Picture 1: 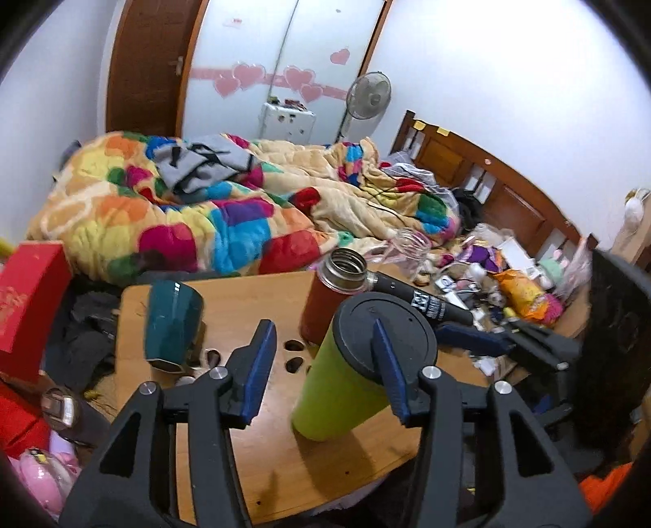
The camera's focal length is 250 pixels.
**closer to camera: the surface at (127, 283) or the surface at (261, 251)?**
surface at (127, 283)

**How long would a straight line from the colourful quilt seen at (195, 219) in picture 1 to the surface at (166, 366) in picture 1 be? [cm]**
36.9

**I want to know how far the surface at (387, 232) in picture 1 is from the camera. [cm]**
80.6

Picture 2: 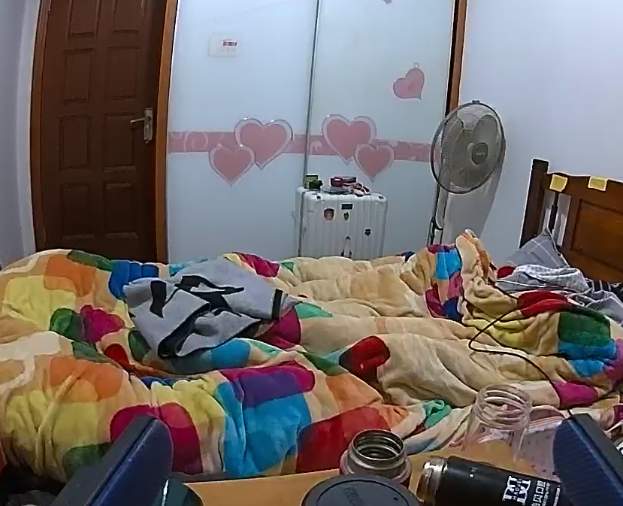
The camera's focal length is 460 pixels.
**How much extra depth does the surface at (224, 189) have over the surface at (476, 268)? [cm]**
115.5

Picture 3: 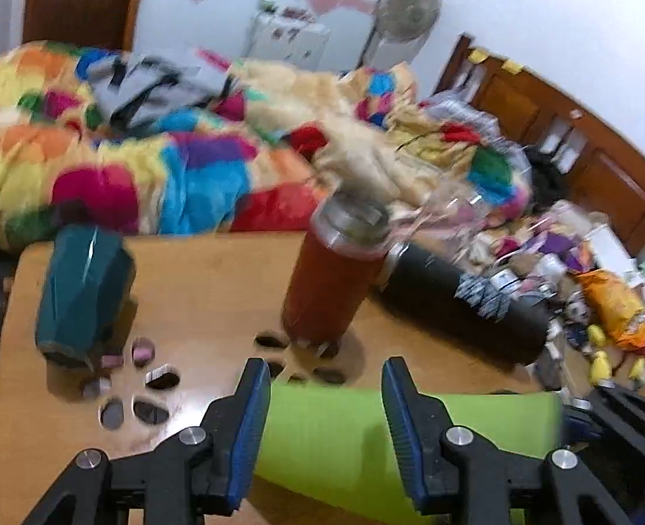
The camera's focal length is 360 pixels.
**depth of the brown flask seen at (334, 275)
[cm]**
24.5

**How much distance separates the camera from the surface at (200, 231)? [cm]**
51.6

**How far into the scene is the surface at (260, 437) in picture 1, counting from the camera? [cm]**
20.8

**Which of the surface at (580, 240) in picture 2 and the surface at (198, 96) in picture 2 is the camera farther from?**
surface at (198, 96) in picture 2

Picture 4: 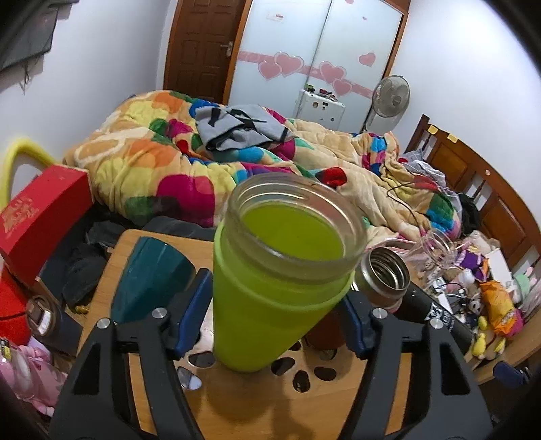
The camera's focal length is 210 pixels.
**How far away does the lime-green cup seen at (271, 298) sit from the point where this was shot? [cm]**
6.9

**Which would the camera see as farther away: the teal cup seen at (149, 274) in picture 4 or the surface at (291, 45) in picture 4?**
surface at (291, 45) in picture 4

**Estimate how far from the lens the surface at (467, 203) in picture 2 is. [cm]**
234.1

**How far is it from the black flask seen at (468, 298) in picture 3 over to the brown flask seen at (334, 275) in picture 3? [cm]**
15.9

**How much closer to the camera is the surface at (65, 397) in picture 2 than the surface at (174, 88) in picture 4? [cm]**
144.9

